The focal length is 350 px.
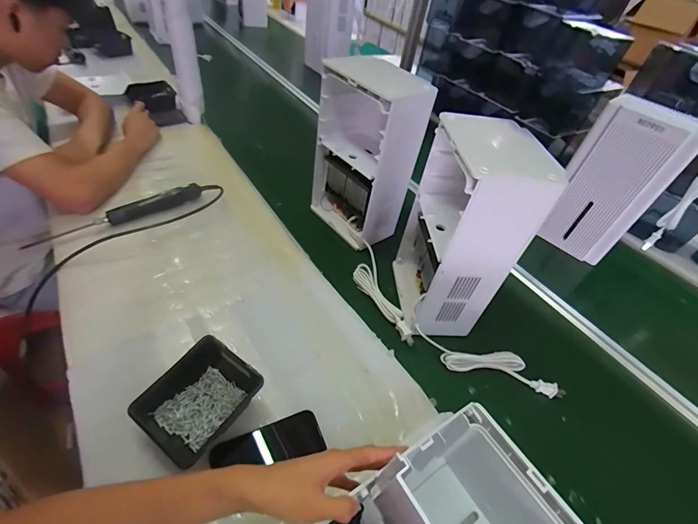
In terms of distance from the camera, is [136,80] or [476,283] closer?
[476,283]

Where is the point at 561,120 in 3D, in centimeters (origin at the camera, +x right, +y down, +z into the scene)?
(79.6, -53.1, 130.4)

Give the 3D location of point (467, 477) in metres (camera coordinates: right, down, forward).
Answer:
(0.168, 0.304, 0.492)

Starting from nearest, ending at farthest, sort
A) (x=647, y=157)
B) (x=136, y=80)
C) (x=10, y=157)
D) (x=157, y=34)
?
(x=10, y=157), (x=647, y=157), (x=136, y=80), (x=157, y=34)

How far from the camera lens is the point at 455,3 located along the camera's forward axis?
1.329m

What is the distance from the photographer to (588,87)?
3.724 ft

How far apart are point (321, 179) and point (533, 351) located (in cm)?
62.5

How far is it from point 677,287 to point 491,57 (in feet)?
3.304

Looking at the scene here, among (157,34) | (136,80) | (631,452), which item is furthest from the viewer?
(157,34)

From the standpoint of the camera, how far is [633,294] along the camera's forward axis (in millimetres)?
1035

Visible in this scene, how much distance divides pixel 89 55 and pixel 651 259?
2.099 meters

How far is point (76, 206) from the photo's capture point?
0.785m

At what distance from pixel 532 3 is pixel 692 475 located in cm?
136.1

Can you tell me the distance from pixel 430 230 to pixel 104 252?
0.655 m

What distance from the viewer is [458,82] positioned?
1492 mm

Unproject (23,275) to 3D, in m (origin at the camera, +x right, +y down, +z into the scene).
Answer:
(-0.820, 0.035, 0.877)

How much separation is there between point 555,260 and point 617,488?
59.9 centimetres

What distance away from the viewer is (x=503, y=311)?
2.229 feet

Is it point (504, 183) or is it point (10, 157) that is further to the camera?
point (10, 157)

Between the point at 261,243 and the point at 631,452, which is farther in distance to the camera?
the point at 261,243

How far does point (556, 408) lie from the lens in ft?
2.057

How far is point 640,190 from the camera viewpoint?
2.656ft

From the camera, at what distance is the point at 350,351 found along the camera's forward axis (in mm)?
626
